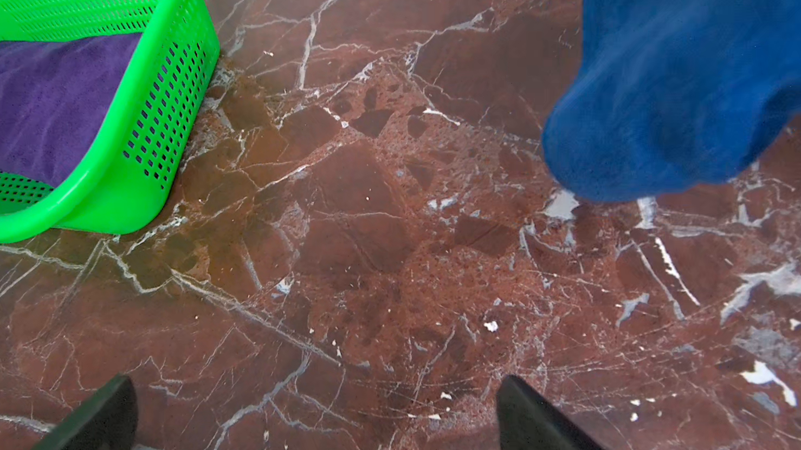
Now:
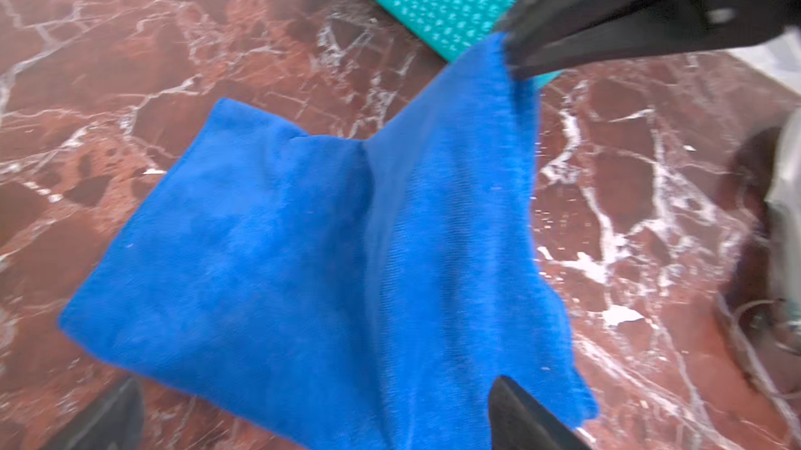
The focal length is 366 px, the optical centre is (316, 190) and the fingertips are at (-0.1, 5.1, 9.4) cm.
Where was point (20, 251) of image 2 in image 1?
[316, 165]
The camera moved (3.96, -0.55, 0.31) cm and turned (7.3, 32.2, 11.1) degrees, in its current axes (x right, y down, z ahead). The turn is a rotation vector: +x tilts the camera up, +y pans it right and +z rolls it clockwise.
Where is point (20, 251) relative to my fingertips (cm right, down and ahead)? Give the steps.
Match in image 1: (316, 165)
Lens distortion: small
With the camera's turn undone = (316, 165) rotated by (-7.3, -32.2, -11.1) degrees = (86, 236)
Shift in x = 86 − 20 = 66 px
Pixels from centre = 86 − 316 = -230 px
Depth = (focal length × move right − pixels from centre × move ahead) / shift = (366 × 3.96 − (-230) × 0.31) / 66 = (1449.36 − (-71.3)) / 66 = 1520.66 / 66 = 23.0 cm
Right of the camera ≈ -18.7 cm
Down from the camera ≈ 3.6 cm
Offset = (right, down, depth) − fingertips = (-18.7, 3.6, 23.0) − (-0.1, 5.1, 9.4) = (-18.6, -1.5, 13.6) cm
Would closing now pinch that exact spot? no
